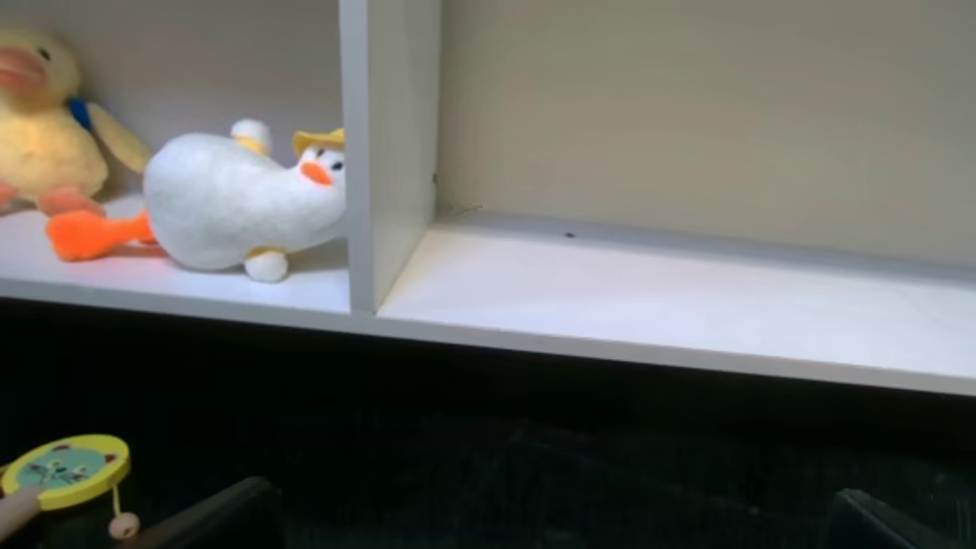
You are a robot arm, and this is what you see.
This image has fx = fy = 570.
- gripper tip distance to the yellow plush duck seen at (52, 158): 16.4 inches
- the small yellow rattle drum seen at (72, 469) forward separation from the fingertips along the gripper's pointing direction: 5.3 inches
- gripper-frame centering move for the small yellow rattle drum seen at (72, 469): Left 9.6 inches, down 5.0 inches
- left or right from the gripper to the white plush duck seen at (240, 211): Left
